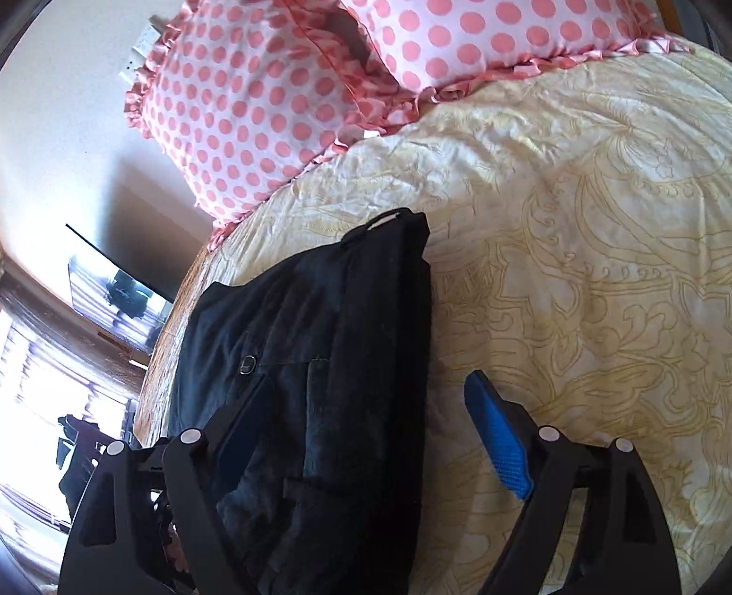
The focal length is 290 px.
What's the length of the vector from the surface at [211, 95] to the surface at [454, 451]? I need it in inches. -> Roughly 22.2 in.
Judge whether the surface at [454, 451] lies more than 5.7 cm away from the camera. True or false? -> True.
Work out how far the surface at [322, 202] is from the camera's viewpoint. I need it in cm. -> Roughly 32.8 cm.
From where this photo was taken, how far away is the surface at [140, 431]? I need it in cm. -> Roughly 41.6 cm.
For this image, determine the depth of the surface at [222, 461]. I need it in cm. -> Roughly 6.5 cm.
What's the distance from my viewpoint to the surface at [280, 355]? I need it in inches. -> Roughly 6.3 in.
